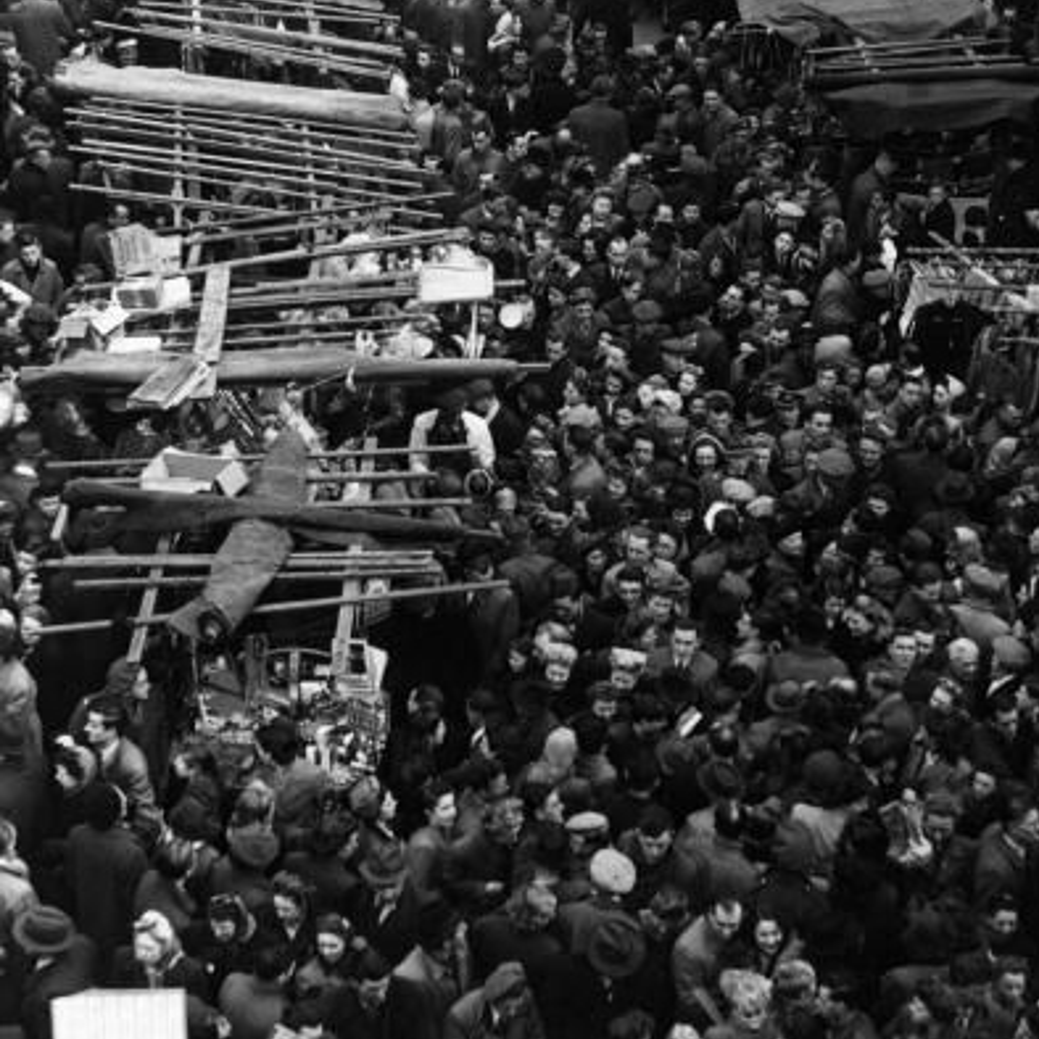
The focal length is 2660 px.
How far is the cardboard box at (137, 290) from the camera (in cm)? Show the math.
Opposite edges: (113, 292), (161, 292)
True size ≈ 25.2 cm
Apparent size = 161 − 113 = 48 px
Distance = focal length × true size ÷ apparent size = 2660 × 25.2 ÷ 48 = 1396.5 cm
